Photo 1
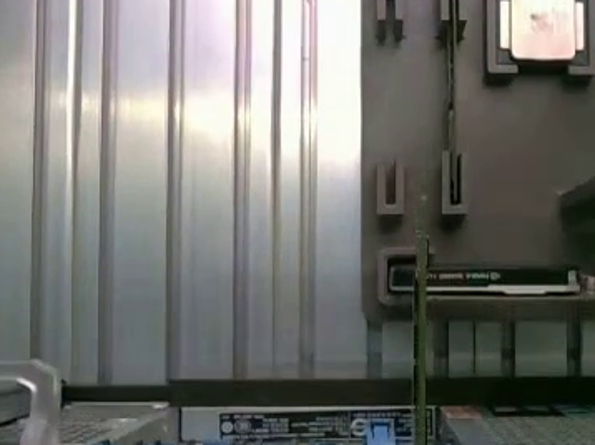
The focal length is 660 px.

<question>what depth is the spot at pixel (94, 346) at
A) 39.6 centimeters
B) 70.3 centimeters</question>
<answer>A</answer>
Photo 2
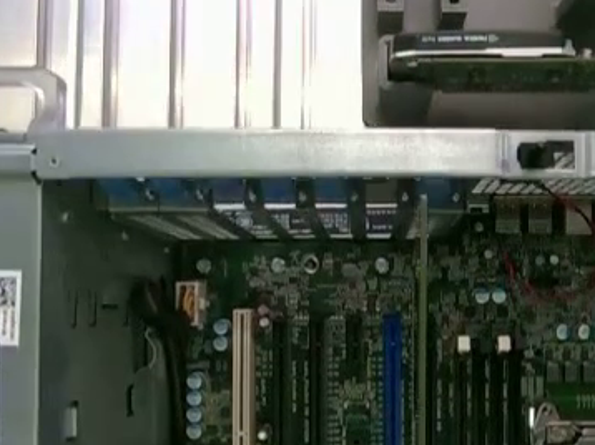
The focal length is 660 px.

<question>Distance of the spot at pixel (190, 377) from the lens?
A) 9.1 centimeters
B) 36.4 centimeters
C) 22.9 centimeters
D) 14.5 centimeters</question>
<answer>B</answer>
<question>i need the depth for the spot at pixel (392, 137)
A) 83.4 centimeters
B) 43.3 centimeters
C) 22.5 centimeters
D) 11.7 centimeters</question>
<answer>C</answer>
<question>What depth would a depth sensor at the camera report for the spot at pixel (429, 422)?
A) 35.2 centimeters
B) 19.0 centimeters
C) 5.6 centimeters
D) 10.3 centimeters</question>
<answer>A</answer>
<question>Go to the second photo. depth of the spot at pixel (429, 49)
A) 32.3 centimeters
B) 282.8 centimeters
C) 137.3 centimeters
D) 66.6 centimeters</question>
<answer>A</answer>
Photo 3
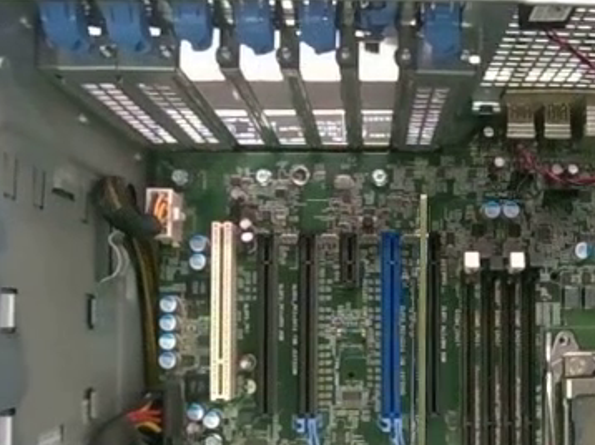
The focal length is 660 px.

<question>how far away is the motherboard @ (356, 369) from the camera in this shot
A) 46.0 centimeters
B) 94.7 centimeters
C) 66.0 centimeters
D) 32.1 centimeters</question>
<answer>D</answer>
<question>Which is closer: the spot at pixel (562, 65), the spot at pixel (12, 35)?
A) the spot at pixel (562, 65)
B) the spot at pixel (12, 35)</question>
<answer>B</answer>
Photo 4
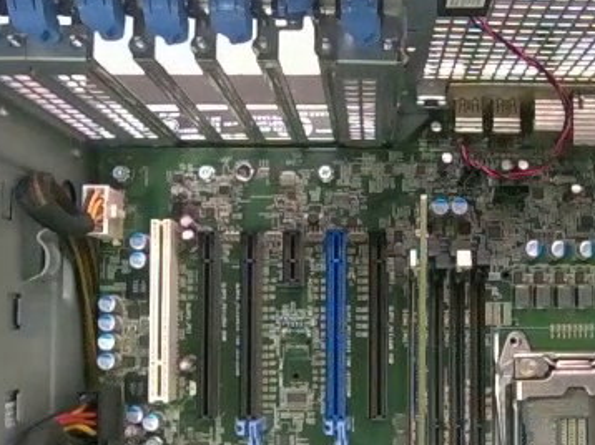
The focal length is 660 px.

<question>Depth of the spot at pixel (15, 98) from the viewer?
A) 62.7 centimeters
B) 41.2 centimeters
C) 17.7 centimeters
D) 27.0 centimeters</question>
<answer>D</answer>
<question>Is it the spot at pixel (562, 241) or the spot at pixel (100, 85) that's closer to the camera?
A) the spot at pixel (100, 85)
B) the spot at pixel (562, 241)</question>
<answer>A</answer>
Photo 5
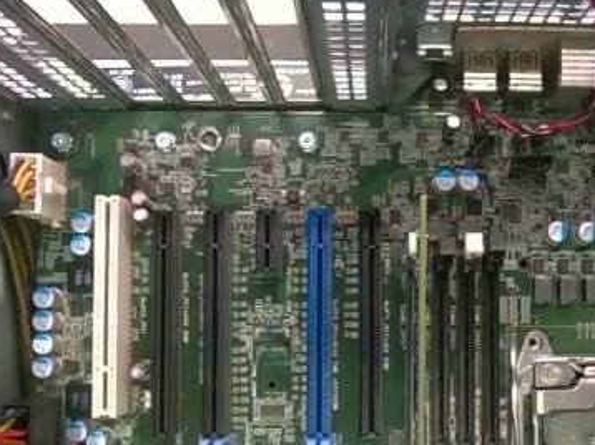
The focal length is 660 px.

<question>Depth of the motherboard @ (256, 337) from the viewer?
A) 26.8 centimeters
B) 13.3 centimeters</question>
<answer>A</answer>
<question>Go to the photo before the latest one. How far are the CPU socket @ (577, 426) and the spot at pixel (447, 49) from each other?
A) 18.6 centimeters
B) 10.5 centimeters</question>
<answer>A</answer>
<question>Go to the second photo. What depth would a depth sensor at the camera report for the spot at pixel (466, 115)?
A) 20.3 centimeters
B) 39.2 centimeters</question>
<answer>B</answer>
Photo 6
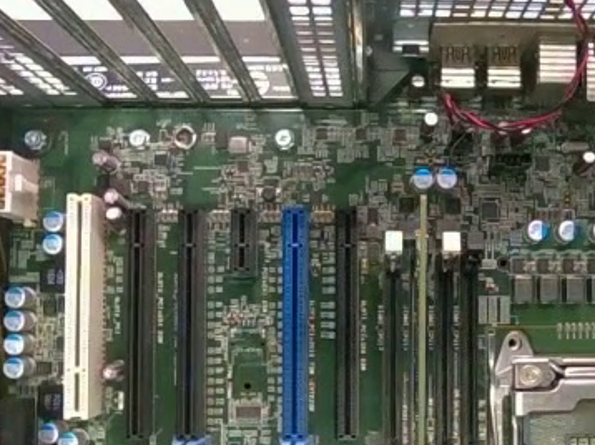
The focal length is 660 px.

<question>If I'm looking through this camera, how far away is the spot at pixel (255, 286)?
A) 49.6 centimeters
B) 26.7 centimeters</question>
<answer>B</answer>
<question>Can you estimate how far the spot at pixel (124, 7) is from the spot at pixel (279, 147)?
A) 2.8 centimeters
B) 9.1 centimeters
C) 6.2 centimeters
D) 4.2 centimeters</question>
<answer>B</answer>
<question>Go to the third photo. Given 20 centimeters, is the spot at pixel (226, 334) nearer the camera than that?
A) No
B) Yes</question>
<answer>A</answer>
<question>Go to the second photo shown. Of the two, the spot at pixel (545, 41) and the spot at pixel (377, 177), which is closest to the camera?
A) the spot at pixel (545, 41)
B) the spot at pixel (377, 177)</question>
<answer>B</answer>
